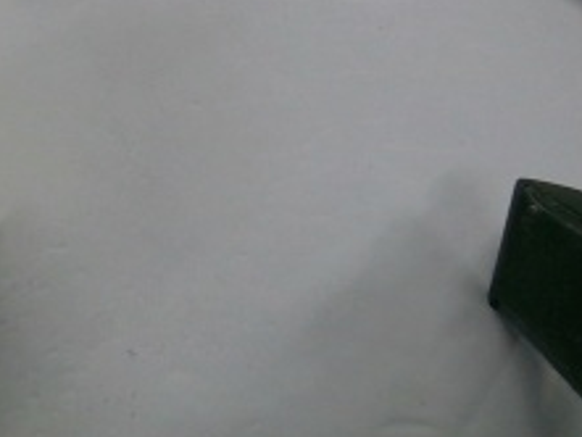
the spot at (456, 93) z distance from camera (centimetres): 13
depth to the spot at (30, 385) (centimetres): 8
lens-to-spot at (53, 319) distance (centimetres): 9
the spot at (435, 243) camera depth (centimetres): 11
the spot at (556, 417) camera depth (centimetres): 10
the spot at (380, 211) distance to camera (centimetres): 11
